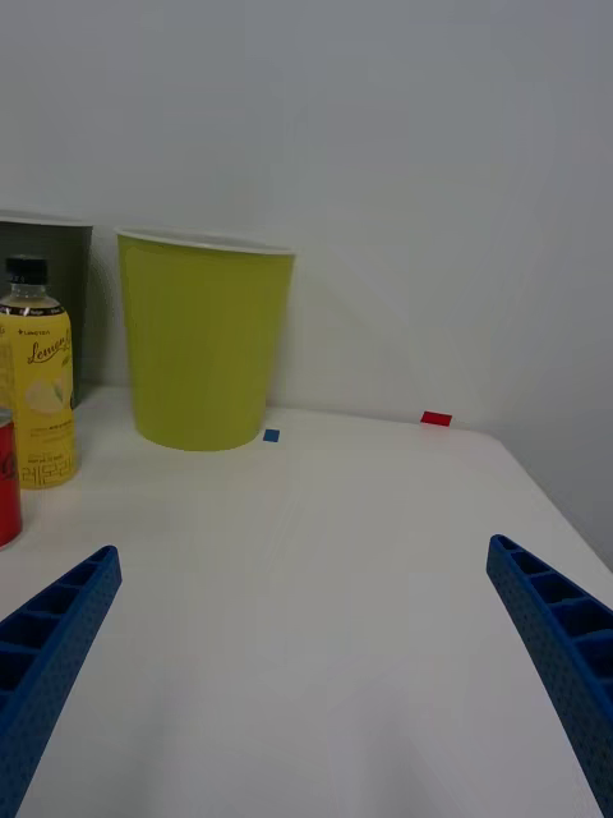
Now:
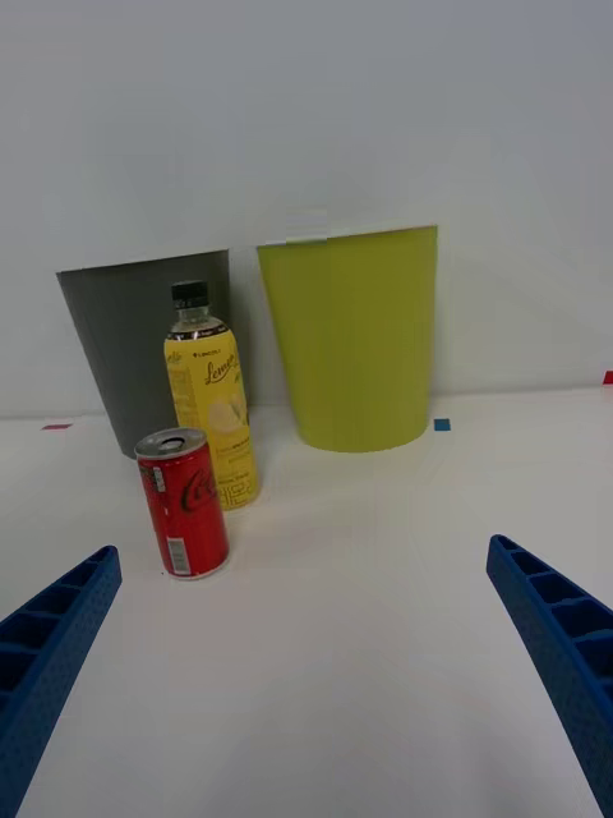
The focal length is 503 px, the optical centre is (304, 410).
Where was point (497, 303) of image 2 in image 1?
[343, 334]
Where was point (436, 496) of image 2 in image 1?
[241, 503]
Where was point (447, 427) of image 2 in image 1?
[276, 439]
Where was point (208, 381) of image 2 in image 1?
[31, 360]
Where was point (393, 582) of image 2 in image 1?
[174, 578]
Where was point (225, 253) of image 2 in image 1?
[88, 230]
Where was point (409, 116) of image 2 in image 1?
[291, 146]
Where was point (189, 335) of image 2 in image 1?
[18, 310]
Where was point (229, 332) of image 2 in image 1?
[63, 315]
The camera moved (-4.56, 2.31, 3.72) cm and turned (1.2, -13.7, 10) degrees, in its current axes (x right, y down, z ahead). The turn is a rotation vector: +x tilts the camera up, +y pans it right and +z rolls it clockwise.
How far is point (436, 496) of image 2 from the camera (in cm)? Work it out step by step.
Same point in image 1: (241, 503)
Lens distortion: small
Corrected for the turn = (241, 503) rotated by (-1.2, 13.7, -10) degrees = (379, 513)
Disparity in x = 379 − 436 = -57 px
Pixels from centre = 379 − 304 = 75 px
Depth = (focal length × move right − pixels from centre × move ahead) ÷ disparity = (503 × (-4.56) − 75 × 3.72) ÷ (-57) = (-2293.68 − 279) ÷ (-57) = -2572.68 ÷ (-57) = 45.1 cm
